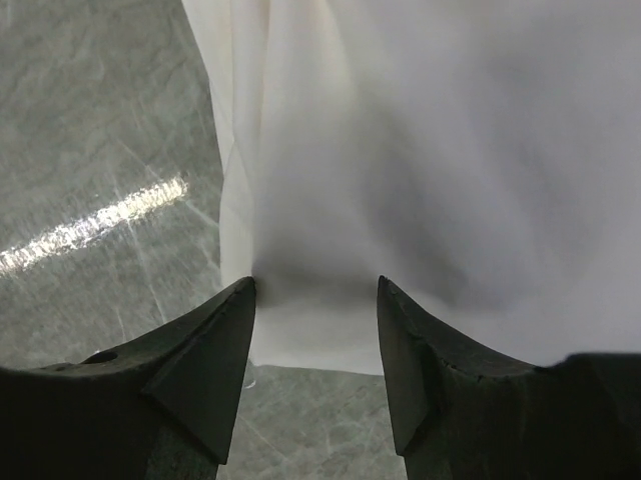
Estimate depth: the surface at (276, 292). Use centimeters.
17.0
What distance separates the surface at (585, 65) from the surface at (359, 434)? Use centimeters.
19.6
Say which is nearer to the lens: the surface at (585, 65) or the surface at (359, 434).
surface at (585, 65)
